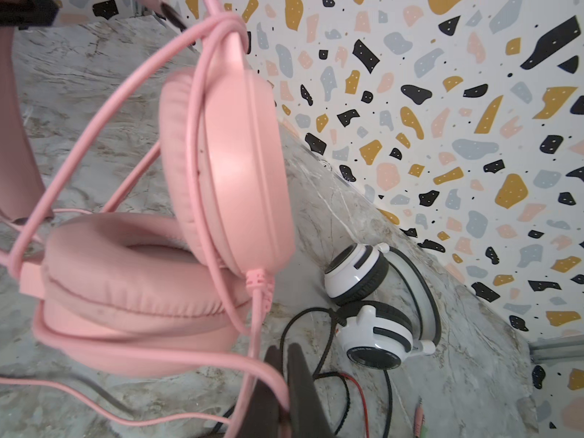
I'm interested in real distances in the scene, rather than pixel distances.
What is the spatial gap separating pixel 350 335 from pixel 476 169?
14.47 inches

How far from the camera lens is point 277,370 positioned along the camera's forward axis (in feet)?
0.253

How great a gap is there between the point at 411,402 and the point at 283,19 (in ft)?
2.140

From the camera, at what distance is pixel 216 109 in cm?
10.0

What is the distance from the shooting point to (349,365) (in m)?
0.361

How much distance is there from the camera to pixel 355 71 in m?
0.462

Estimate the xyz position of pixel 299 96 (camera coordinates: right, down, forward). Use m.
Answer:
(0.014, -0.253, 0.540)

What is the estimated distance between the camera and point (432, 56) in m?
0.397

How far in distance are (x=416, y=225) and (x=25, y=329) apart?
64.9cm

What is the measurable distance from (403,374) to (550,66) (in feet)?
1.505

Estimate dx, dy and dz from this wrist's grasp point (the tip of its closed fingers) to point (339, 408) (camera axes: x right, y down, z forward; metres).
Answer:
(0.066, 0.183, 0.232)

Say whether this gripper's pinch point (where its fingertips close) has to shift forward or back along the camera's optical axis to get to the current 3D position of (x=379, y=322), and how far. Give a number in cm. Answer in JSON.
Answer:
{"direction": "forward", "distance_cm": 21.1}

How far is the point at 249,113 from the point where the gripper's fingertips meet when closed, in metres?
0.092

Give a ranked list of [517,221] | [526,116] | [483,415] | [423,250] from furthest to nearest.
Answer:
[423,250]
[517,221]
[483,415]
[526,116]

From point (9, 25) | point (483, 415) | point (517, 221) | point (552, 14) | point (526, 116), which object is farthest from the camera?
point (517, 221)

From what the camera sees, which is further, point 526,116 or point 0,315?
point 526,116

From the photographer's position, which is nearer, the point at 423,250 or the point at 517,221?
the point at 517,221

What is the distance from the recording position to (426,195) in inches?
20.60

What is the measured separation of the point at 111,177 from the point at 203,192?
0.332 meters

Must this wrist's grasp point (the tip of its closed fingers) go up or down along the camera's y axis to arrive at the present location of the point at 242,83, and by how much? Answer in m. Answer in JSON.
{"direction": "up", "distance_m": 0.103}

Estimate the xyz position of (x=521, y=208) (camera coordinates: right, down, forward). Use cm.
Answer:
(40.8, -1.9, 45.3)

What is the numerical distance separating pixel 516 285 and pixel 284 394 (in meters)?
0.667

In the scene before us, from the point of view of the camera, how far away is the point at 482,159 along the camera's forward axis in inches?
17.41

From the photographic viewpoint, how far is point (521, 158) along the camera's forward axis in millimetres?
415

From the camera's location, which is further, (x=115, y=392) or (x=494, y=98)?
(x=494, y=98)

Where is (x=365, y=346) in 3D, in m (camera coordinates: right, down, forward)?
(0.089, 0.146, 0.306)

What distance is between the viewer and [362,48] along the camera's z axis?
43.6 centimetres
